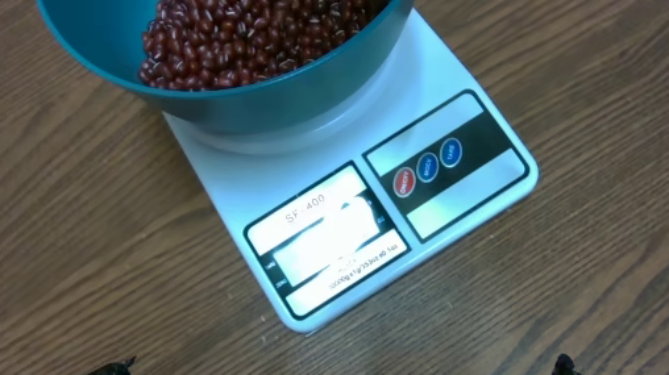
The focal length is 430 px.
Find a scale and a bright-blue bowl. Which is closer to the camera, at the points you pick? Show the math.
Scale: at (348, 192), depth ≈ 21.9 cm
Bright-blue bowl: at (96, 26), depth ≈ 19.0 cm
Compare the depths: 19.0 < 21.9
Closer: bright-blue bowl
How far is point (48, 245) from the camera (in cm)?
25.2
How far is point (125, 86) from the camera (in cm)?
15.0
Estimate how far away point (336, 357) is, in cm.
21.8
